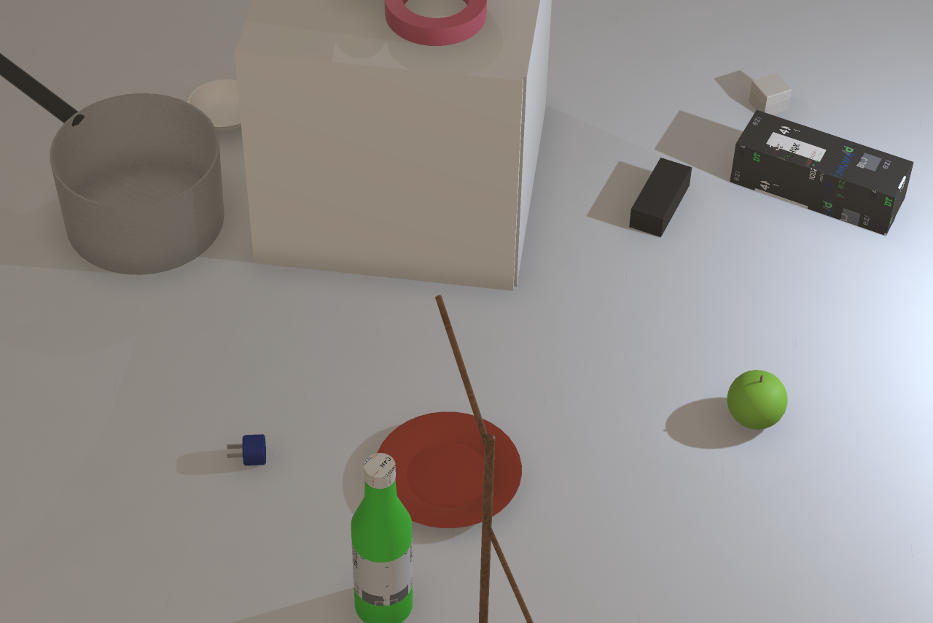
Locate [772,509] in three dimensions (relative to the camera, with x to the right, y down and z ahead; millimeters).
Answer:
(331, 214, 2124)

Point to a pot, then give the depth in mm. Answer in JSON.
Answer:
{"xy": [133, 171], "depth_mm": 2463}

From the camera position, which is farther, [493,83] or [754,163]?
[754,163]

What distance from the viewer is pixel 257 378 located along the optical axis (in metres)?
2.240

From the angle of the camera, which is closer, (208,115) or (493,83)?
(493,83)

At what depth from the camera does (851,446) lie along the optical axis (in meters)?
2.186

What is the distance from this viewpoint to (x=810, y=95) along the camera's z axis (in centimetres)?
258.6

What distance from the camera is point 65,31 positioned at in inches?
104.52

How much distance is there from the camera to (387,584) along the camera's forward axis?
6.424ft

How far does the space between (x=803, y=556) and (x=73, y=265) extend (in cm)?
93.0

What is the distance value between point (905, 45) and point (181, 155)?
38.89 inches

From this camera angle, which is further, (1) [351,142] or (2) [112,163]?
(2) [112,163]

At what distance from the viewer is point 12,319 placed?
2.297 m

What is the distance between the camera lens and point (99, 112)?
2394mm

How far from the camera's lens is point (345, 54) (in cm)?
212.4

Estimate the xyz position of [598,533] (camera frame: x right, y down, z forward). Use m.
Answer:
(0.142, 0.237, 2.099)

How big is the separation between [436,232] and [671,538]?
1.508 ft

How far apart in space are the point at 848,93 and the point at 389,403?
0.801 meters
